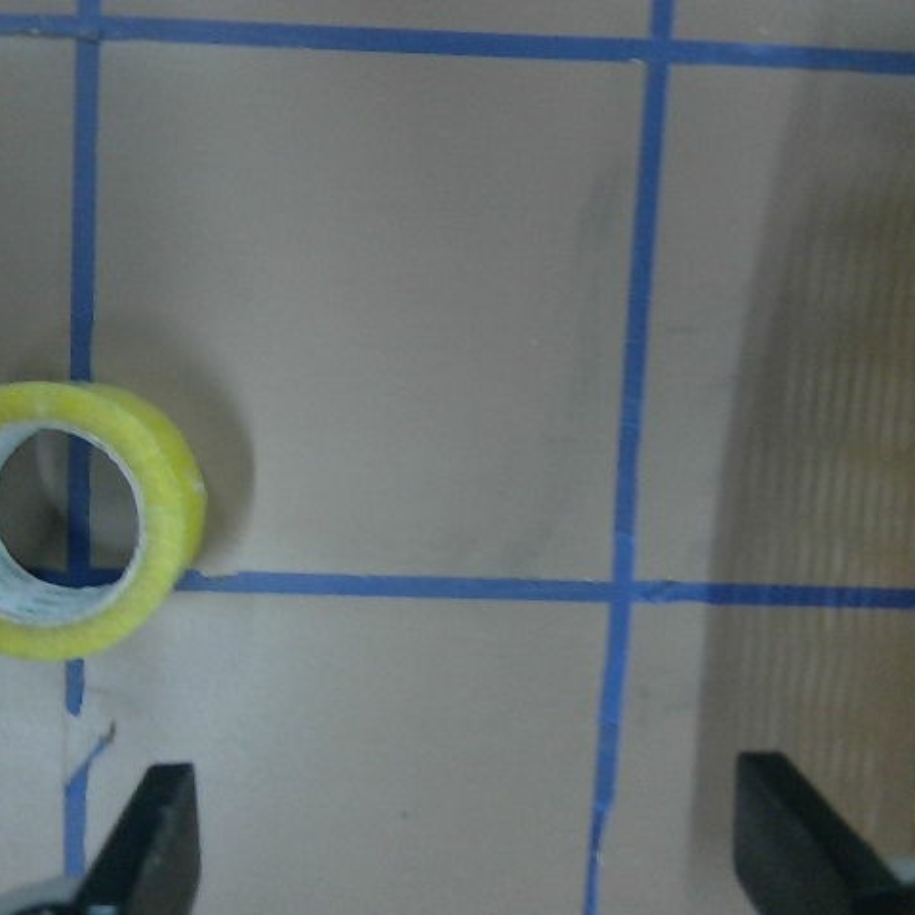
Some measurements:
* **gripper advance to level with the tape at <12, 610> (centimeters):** 18.5
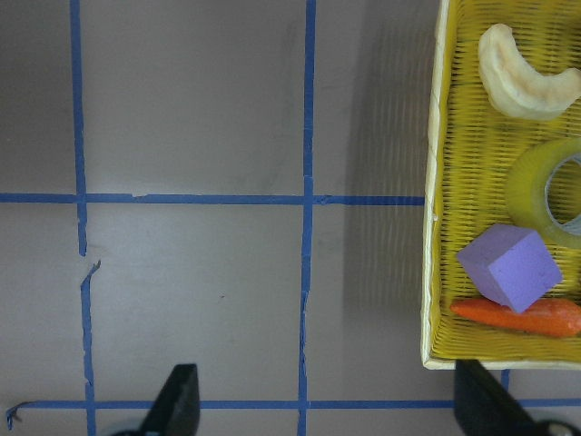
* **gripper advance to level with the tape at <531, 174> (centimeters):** 26.7
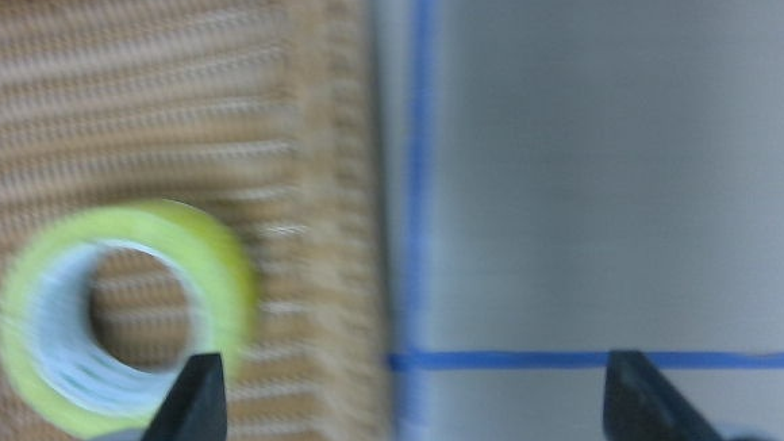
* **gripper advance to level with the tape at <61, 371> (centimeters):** 12.8
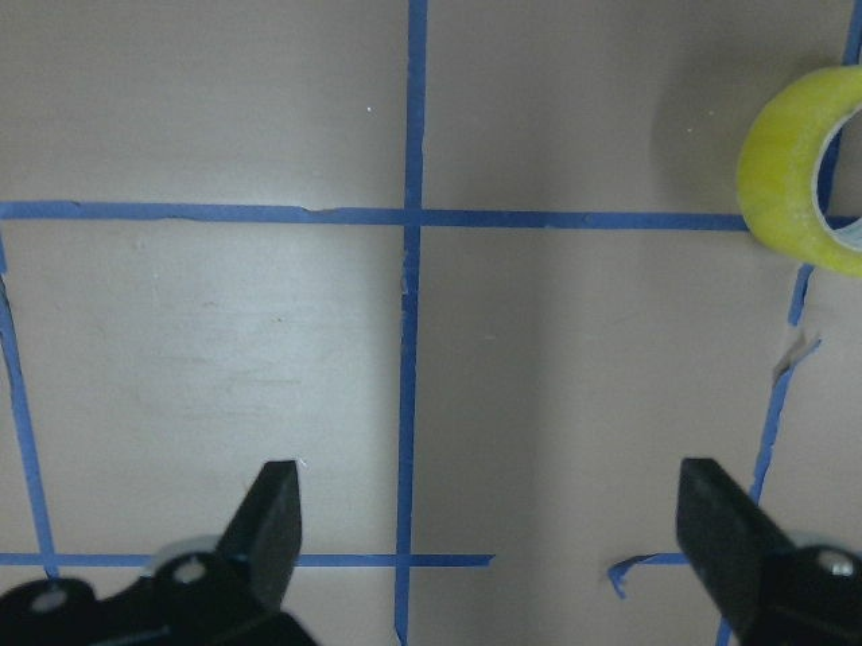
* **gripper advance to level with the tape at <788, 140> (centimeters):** 18.4
